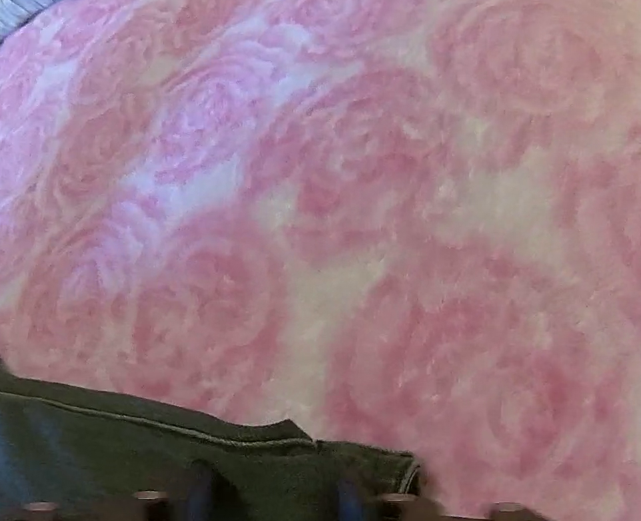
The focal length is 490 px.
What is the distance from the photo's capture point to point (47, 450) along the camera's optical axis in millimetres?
158

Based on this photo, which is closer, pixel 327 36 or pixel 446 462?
pixel 446 462

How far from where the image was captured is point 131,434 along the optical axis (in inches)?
5.75

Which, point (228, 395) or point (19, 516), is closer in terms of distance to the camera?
point (19, 516)

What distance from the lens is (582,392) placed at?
0.155 m

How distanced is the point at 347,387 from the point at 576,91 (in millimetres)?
177

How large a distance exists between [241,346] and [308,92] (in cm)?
14.8

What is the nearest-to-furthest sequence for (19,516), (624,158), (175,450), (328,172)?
(19,516) → (175,450) → (624,158) → (328,172)

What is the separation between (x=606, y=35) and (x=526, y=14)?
4.7cm

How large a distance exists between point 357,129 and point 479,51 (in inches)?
3.21

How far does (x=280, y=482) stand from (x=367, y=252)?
0.112 meters

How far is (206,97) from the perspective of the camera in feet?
1.017

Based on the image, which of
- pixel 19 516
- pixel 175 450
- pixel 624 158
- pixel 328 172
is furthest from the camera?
pixel 328 172

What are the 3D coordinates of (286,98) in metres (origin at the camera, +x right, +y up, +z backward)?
(-0.018, 0.094, -0.279)

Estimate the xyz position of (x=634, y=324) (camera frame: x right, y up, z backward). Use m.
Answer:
(0.116, -0.017, -0.158)

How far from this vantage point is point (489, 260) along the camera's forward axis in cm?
19.1

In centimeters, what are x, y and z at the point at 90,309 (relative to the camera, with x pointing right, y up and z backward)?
(-13.1, -2.5, -26.5)

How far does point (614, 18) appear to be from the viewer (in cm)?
22.2

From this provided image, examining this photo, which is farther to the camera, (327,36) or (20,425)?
(327,36)

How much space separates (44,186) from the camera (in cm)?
35.3

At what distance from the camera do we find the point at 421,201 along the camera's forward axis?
0.215 meters

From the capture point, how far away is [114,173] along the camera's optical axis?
31.6cm

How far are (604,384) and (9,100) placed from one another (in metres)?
0.606
